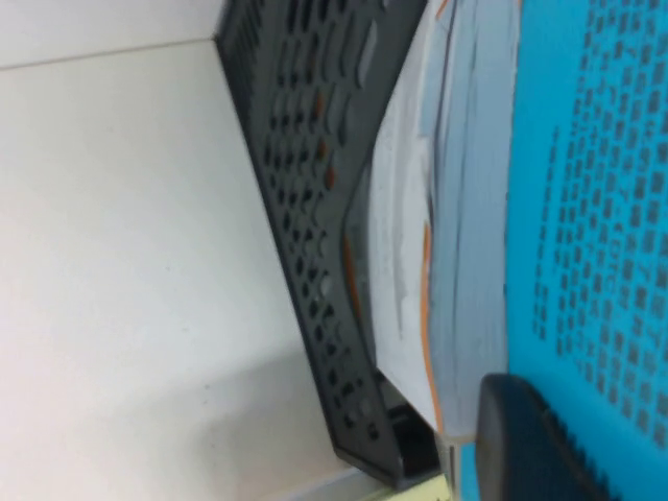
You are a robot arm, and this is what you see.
1. 2 inches — is the cyan cover at (x=590, y=209) closer than that to the camera?
no
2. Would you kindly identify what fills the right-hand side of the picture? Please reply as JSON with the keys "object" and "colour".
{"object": "printed cover or sheet", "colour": "bright blue"}
3. Tell me the distance between the camera and point (x=120, y=437). No need to be exact.
approximately 14 inches
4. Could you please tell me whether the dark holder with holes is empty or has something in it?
It has books or papers in it.
5. What's the depth to point (x=265, y=483)? No need to be exact.
approximately 15 inches
6. Estimate depth: point (x=60, y=310). No need to be exact.
approximately 14 inches
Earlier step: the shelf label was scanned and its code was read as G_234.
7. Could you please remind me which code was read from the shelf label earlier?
The code was G_234.
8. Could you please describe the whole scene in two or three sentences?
A dark holder with many small holes in its sides stands against a plain white area and contains pale books or papers with some orange edges. To the right is a bright blue surface covered in blurry rows of dark print. A dark, blurry shape, probably part of the gripper, reaches in from the bottom edge.
